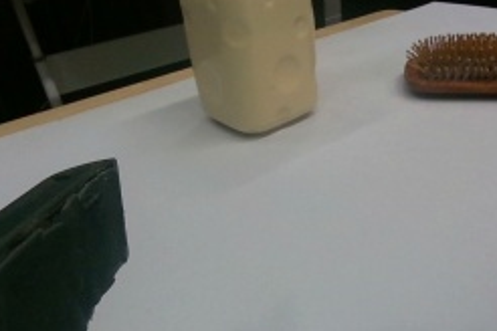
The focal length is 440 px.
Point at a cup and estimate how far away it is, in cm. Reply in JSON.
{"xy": [249, 49], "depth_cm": 31.3}
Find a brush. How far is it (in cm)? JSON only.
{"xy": [475, 67], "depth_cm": 37.3}
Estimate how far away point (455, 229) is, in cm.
24.0
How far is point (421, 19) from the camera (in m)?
0.645
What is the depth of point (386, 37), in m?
0.578
